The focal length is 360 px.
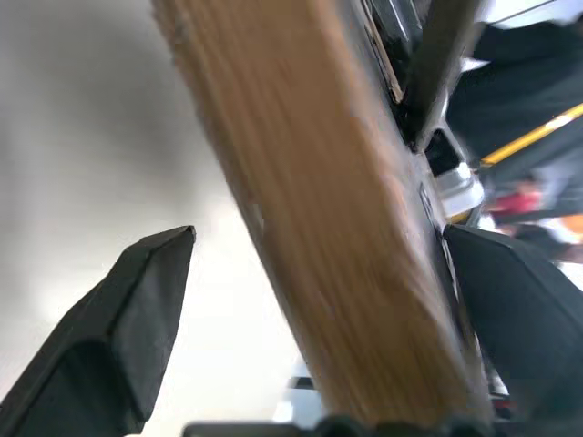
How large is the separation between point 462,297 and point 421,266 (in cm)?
3.5

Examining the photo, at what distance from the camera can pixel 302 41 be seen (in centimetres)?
6.6

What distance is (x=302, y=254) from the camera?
72 mm

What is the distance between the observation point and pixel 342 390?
0.073 m

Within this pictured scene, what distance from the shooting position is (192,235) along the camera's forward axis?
0.108 metres

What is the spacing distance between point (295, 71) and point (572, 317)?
0.064m

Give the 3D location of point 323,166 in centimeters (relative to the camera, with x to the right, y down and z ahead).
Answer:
(0.6, -1.0, 6.8)

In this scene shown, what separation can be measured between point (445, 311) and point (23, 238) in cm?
13.2

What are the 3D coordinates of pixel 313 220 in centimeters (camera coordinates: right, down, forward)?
(0.4, 0.0, 6.9)

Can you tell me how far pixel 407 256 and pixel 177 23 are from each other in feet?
0.210

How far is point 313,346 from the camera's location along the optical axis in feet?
0.248

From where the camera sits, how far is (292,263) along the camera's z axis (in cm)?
7.3

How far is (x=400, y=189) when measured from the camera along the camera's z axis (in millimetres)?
70

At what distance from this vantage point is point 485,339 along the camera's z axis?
0.080 meters

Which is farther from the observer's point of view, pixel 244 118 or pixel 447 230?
pixel 447 230

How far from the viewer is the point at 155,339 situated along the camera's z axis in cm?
7.3

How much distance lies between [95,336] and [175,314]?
0.028 metres

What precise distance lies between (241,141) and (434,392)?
61 mm

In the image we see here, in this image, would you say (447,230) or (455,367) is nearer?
(455,367)

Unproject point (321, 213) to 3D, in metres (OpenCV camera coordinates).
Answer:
(0.006, -0.001, 0.069)

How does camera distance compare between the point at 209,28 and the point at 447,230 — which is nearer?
the point at 209,28
